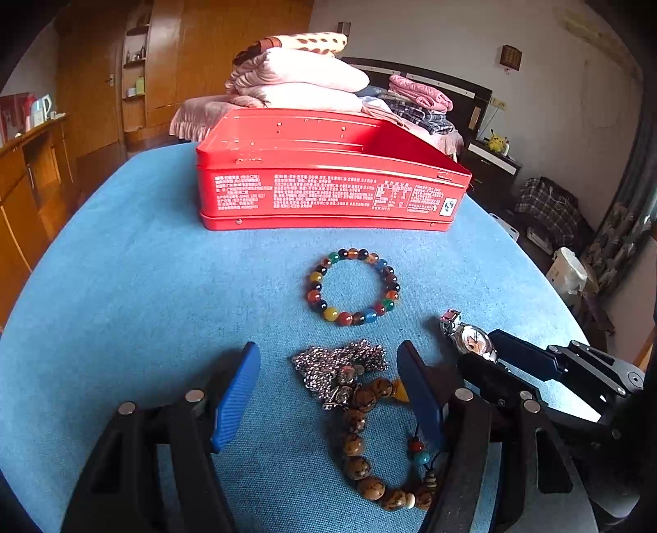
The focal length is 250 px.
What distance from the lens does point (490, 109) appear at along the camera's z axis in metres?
1.576

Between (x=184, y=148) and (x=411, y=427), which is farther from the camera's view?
(x=184, y=148)

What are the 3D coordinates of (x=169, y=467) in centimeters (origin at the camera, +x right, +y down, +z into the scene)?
(-7.0, 8.3, 7.1)

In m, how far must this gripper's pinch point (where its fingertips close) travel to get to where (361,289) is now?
0.050

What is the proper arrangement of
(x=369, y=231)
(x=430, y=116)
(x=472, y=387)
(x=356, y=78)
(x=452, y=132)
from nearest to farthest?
1. (x=472, y=387)
2. (x=369, y=231)
3. (x=356, y=78)
4. (x=430, y=116)
5. (x=452, y=132)

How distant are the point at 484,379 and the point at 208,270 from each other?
0.591 ft

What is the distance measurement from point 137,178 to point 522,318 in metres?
0.464

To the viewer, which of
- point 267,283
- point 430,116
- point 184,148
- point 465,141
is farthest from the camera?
point 465,141

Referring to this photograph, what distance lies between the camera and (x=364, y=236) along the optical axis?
0.210 meters

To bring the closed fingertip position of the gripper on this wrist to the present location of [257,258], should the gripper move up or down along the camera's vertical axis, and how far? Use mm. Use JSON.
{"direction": "up", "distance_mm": 50}

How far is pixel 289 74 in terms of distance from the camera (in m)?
0.822

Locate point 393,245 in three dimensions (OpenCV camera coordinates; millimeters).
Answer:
(55, -29, 207)

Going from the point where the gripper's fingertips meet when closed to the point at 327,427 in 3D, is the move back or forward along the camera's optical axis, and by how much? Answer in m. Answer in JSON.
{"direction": "back", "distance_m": 0.030}

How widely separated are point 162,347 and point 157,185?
0.226 m

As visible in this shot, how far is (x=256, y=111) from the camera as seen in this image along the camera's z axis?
11.70 inches

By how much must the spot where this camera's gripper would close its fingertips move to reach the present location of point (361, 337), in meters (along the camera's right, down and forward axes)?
(0.019, -0.002, 0.009)

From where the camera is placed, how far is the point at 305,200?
0.187 m

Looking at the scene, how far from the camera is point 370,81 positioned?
7.291 ft

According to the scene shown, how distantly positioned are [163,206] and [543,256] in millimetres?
2156

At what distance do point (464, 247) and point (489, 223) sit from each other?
0.117m

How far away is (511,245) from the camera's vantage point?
26.1cm

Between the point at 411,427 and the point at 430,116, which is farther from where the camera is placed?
the point at 430,116

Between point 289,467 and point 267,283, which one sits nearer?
point 289,467

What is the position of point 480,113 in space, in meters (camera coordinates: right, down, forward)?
(1.411, -1.538, 1.644)

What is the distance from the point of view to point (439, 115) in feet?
4.571

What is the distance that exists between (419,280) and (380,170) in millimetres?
90

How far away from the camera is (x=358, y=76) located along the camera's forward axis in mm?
1038
